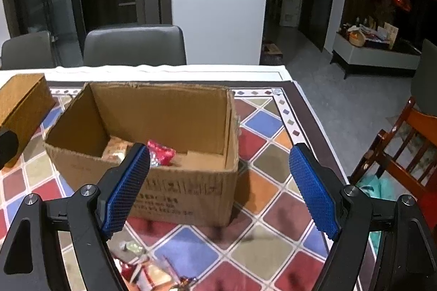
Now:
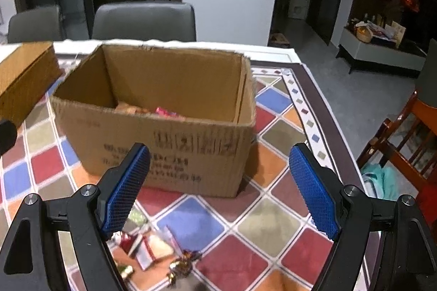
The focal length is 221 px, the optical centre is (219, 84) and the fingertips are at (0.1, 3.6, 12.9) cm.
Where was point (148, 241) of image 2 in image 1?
[147, 270]
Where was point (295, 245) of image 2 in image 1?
[287, 268]
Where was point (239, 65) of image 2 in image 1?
[224, 99]
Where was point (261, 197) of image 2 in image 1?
[253, 225]
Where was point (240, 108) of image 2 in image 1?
[228, 141]
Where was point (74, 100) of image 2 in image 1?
[65, 149]
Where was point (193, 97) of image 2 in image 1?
[182, 130]
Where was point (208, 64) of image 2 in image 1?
[194, 99]
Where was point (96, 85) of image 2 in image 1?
[87, 124]
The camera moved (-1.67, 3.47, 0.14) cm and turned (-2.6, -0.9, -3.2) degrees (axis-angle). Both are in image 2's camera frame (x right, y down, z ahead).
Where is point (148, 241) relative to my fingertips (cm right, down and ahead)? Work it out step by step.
Same point in image 1: (147, 270)
Lens distortion: too large to triangulate
Depth by eye ≈ 20.9 cm
Right of the camera ≈ -8.7 cm
Down from the camera ≈ 19.2 cm
Offset = (right, down, depth) − fingertips = (-8.7, 19.2, 20.9) − (0.1, 3.6, 12.9) = (-8.8, 15.6, 8.0) cm
Between the fingers? no
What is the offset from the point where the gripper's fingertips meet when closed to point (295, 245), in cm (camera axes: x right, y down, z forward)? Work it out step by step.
Same point in image 1: (287, 268)
Lens distortion: large, but it has little effect on this depth
With the camera's turn undone = (287, 268) rotated by (2.6, 0.9, 3.2) degrees = (278, 256)
Shift in x = 278 − 295 = -17 px
Pixels from centre = 278 − 219 = 59 px
Depth = (focal length × move right − pixels from centre × move ahead) ÷ shift = (221 × (-1.67) − 59 × 0.14) ÷ (-17) = (-369.07 − 8.26) ÷ (-17) = -377.33 ÷ (-17) = 22.2 cm
Right of the camera ≈ 10.0 cm
Down from the camera ≈ 21.4 cm
Offset = (right, down, depth) − fingertips = (10.0, 21.4, 22.2) − (0.1, 3.6, 12.9) = (9.9, 17.8, 9.3) cm
Between the fingers? no
